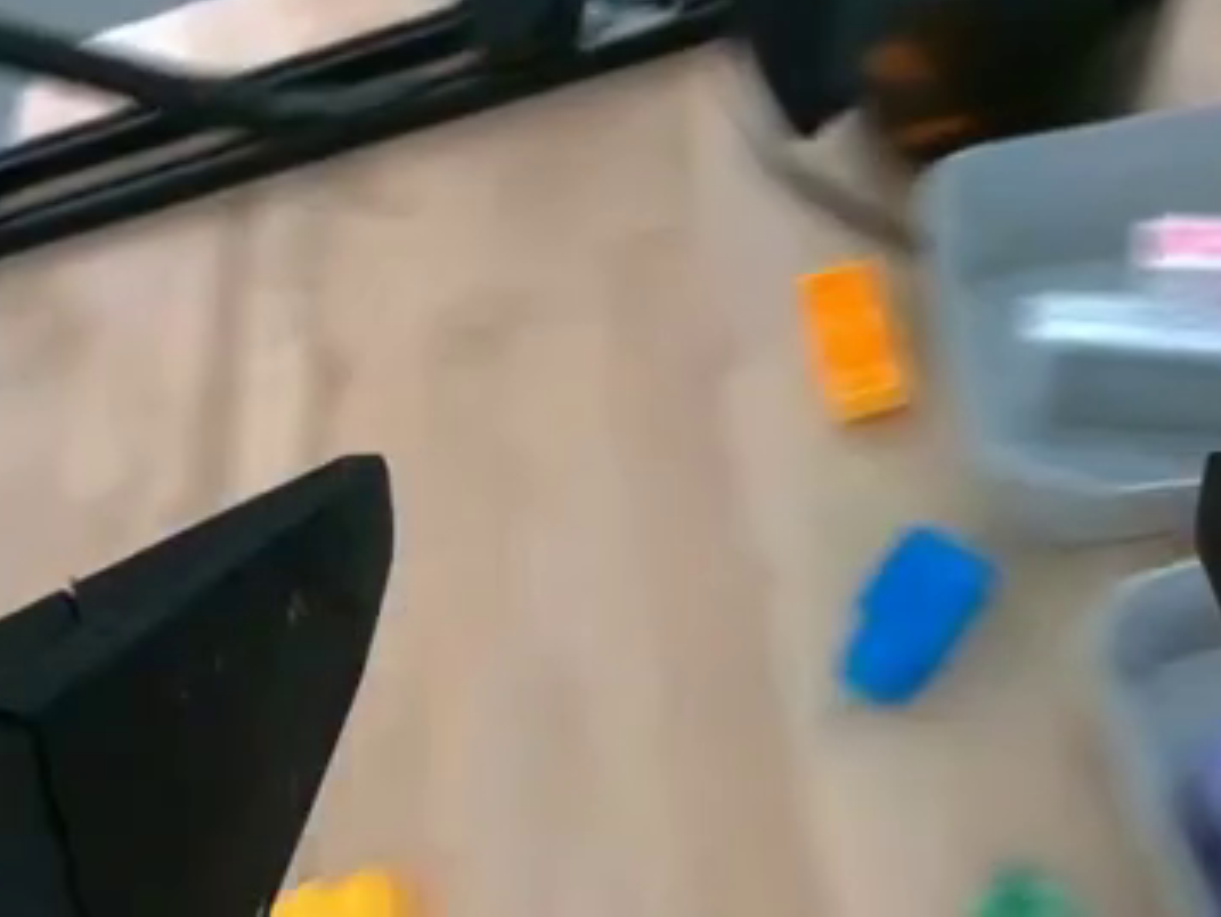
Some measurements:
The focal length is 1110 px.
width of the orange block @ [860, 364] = 3.7 cm
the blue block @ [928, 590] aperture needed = 3.5 cm
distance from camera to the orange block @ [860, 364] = 45.3 cm
